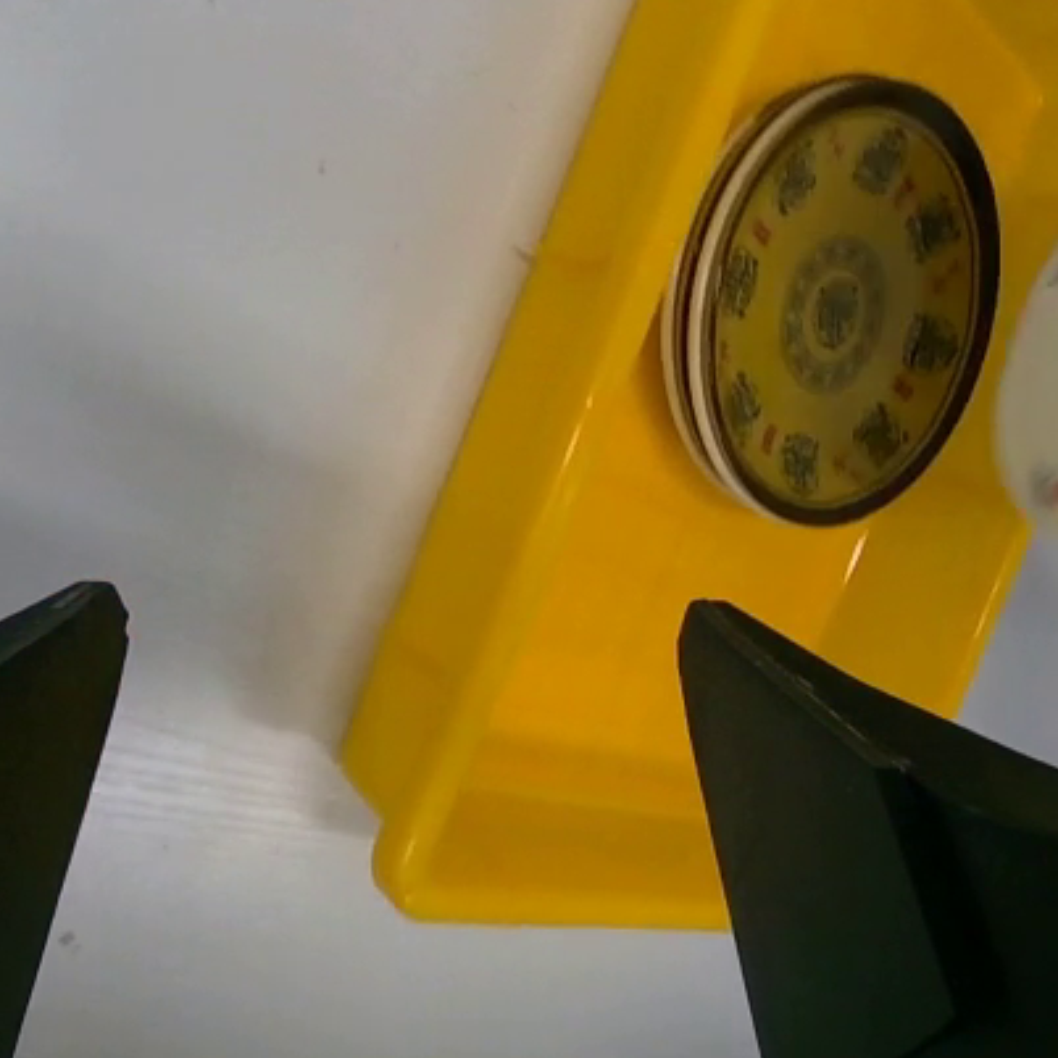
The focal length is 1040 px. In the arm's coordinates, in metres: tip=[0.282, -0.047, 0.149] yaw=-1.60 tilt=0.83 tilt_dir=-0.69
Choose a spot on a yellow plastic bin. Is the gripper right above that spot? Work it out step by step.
Yellow plastic bin: pixel (517, 748)
Where the gripper would land: (110, 445)
Gap right in the picture ≈ 0.133 m
Gap up in the picture ≈ -0.123 m
Picture right, in the arm's axes = (cos(yaw), sin(yaw)) = (cos(-1.60), sin(-1.60)) = (-0.029, -1.000)
Picture up, in the arm's axes = (-sin(yaw), cos(yaw)) = (1.000, -0.029)
Move = gap right * picture right + gap up * picture up = 0.133 * (-0.029, -1.000) + (-0.123) * (1.000, -0.029) = (-0.127, -0.129) m
New position = tip + move = (0.282, -0.047) + (-0.127, -0.129) = (0.155, -0.176) m
Length of the move = sqrt((-0.127)^2 + (-0.129)^2) = 0.181 m
Lined up (within 0.02 m)? 0.181 >= 0.02, so no
